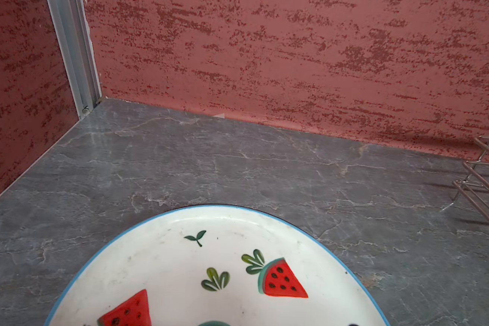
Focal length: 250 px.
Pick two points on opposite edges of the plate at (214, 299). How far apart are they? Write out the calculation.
Actual span ≈ 20.5 cm
Opposite edges: (50, 314), (382, 314)
Apparent span = 382 − 50 = 332 px
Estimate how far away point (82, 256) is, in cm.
21.9
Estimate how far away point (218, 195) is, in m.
0.292
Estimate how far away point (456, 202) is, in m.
0.328
